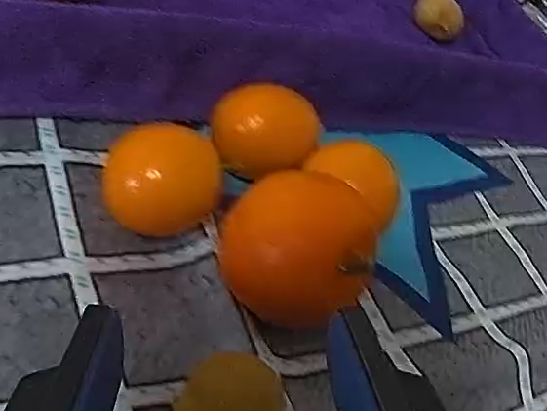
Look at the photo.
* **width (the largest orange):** 0.038 metres
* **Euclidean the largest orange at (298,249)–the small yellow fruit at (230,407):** 0.040 metres
